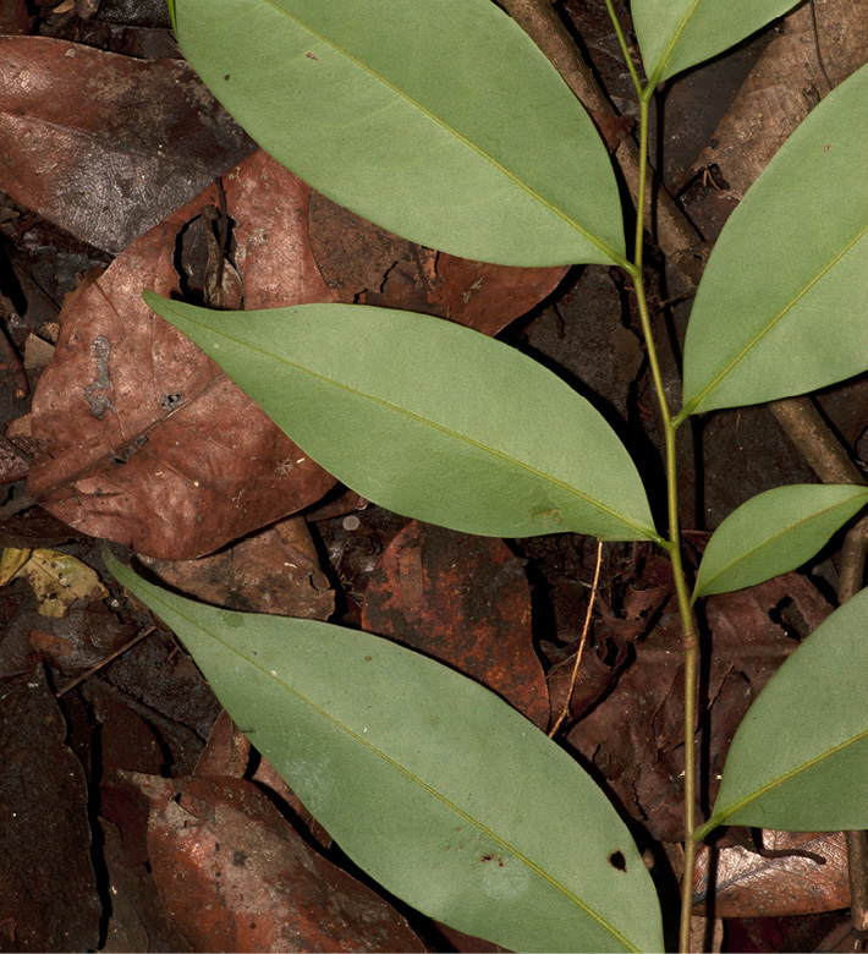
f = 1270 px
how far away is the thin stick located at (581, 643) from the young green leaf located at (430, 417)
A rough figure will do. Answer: 6 cm
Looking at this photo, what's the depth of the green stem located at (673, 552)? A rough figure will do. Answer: 23 cm
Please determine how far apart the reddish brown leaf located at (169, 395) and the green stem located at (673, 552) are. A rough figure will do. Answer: 10 cm
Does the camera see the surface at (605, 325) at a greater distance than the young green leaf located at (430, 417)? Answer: yes
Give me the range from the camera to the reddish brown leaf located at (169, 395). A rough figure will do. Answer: 25 cm
